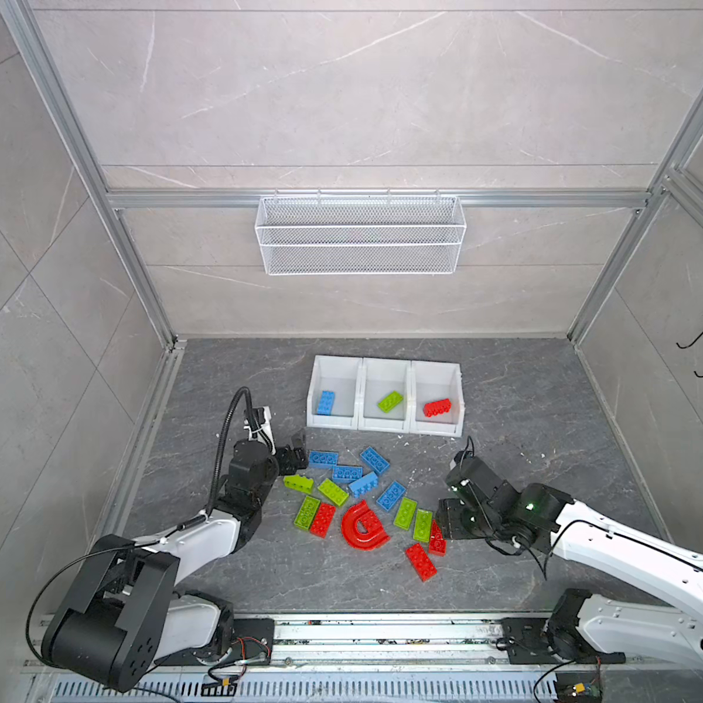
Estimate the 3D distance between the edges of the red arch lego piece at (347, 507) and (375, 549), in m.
0.10
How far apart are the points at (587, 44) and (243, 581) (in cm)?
115.5
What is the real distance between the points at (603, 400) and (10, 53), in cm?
145.2
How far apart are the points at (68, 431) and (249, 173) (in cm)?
63.9
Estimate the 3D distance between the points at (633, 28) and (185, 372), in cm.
118.2
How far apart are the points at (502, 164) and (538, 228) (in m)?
0.20
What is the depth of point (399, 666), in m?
0.73
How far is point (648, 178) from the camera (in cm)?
92.3
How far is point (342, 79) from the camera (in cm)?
77.3
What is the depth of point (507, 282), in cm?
113.0
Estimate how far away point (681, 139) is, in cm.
84.1
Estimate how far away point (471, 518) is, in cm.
69.0
